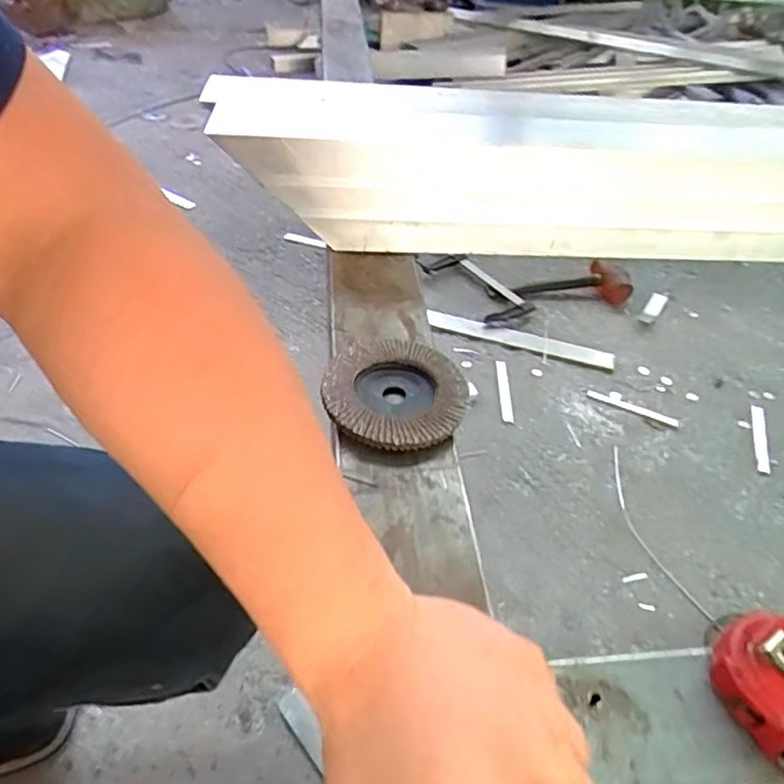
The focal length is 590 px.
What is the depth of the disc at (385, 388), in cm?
39.6
